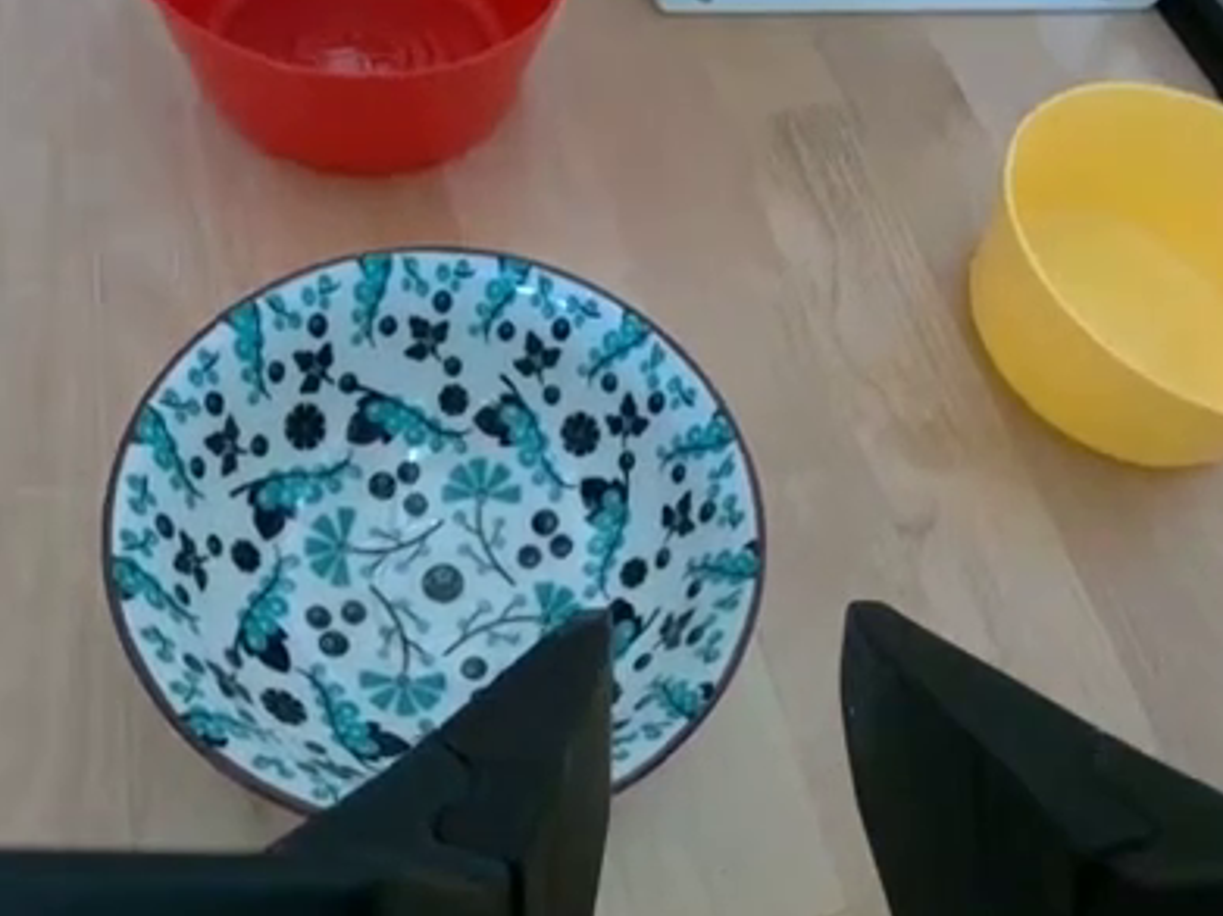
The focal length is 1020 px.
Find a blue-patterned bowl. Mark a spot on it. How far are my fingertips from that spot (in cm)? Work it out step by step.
Where the fingertips would meet: pixel (718, 648), depth ≈ 10.9 cm
Blue-patterned bowl: pixel (436, 529), depth ≈ 23.4 cm
Ahead = object depth - fingertip depth = 23.4 - 10.9 = 12.5 cm
Right of the fingertips ≈ -5.3 cm
Down from the fingertips ≈ -0.6 cm
Straight-line distance = √(ahead² + right² + down²) = √(12.5² + (-5.3)² + (-0.6)²) = 13.6 cm
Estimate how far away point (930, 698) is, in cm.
8.1
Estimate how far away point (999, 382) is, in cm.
29.7
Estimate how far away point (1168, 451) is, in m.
0.273
